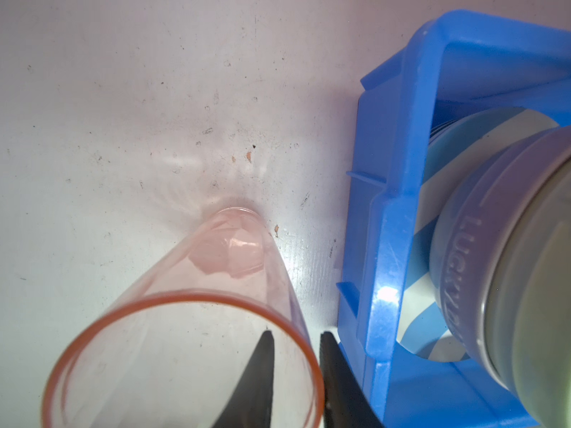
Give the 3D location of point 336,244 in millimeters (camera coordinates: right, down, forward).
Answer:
(49, 26, 225)

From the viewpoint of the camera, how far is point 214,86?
0.180 m

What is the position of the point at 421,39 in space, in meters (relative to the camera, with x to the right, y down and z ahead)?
(0.059, -0.070, 0.100)

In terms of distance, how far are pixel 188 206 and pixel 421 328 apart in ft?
0.716

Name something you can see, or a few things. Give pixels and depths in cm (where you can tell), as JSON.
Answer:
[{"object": "blue bin", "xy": [383, 259], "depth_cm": 12.4}, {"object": "pink tumbler", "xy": [212, 282]}, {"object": "white table", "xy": [100, 148], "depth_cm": 18.1}]

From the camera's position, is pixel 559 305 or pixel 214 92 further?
pixel 214 92

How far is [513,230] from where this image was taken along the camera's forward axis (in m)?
0.105

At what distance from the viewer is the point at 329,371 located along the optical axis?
0.238 ft

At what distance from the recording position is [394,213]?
11.8cm

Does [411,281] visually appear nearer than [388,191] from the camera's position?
No

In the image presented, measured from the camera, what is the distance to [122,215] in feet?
0.637

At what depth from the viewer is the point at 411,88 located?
0.343 feet

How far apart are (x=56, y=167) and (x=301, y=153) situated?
18.0 cm

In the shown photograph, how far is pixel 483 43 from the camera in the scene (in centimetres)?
10.2

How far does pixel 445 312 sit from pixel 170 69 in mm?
239

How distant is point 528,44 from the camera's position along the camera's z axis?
0.105 metres

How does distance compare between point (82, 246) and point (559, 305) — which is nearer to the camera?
point (559, 305)

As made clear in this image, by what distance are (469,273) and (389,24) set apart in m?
0.181
